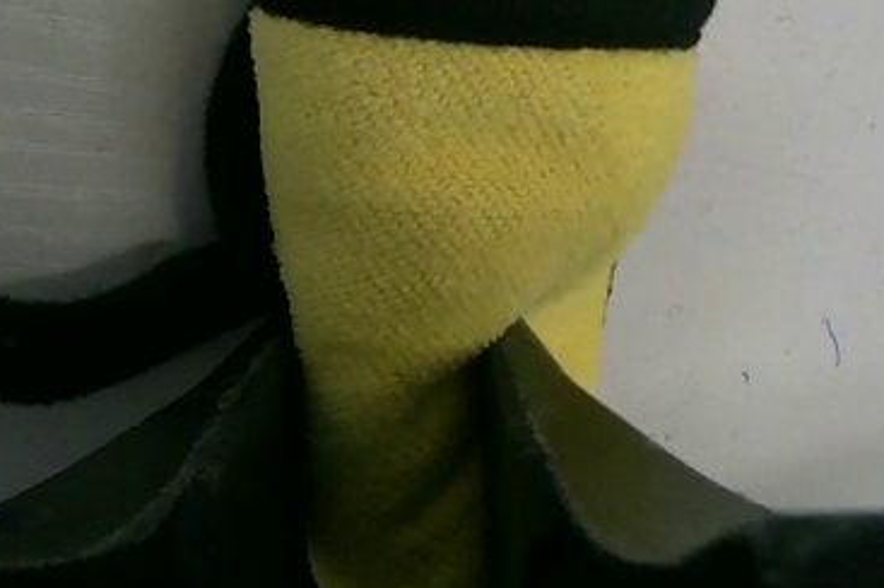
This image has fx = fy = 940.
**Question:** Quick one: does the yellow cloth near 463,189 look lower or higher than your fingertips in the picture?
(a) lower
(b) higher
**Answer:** (b)

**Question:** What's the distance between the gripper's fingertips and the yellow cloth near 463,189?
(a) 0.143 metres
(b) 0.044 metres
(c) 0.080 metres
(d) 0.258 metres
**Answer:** (b)

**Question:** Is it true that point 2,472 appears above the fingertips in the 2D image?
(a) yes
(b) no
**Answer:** (b)

